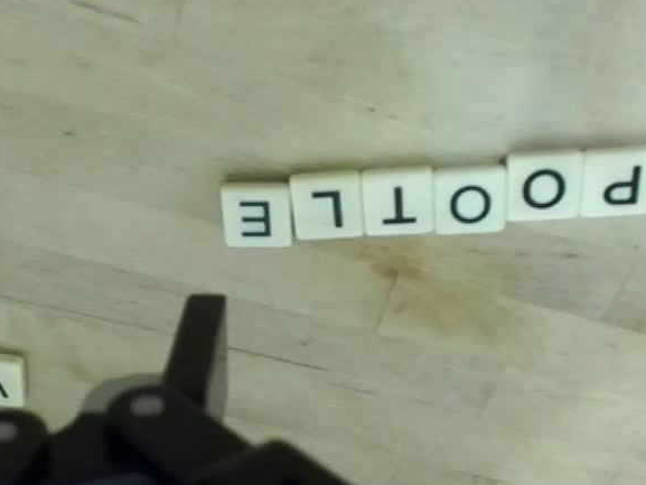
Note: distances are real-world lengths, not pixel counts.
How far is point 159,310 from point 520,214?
10.7 cm

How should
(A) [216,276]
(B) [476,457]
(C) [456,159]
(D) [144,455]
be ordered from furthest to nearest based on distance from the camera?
(B) [476,457], (A) [216,276], (C) [456,159], (D) [144,455]

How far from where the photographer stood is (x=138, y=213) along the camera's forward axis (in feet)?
0.738

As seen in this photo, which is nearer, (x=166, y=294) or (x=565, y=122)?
(x=565, y=122)

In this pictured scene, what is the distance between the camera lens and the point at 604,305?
9.35 inches

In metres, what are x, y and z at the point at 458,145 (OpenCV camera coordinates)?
(0.034, -0.025, 0.212)

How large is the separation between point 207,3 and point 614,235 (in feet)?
0.405

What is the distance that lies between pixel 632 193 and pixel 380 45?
7.6 cm

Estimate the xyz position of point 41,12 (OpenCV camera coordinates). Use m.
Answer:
(-0.068, -0.056, 0.196)

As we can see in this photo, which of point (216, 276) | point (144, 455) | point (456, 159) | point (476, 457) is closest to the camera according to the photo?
point (144, 455)

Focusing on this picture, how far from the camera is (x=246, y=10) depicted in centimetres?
19.5

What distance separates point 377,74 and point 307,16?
22mm

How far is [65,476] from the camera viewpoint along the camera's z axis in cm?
10.8

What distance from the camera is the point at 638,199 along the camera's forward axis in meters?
0.216

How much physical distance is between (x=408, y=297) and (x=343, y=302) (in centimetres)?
1.9

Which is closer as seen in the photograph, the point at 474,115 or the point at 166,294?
the point at 474,115

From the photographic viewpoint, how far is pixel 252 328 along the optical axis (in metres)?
0.245

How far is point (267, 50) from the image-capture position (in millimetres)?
200

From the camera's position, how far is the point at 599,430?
10.31 inches

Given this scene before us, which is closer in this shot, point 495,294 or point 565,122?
point 565,122

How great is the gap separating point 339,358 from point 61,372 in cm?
8.8

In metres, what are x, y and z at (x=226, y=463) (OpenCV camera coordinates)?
(-0.011, 0.026, 0.095)

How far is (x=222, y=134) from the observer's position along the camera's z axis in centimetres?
21.2
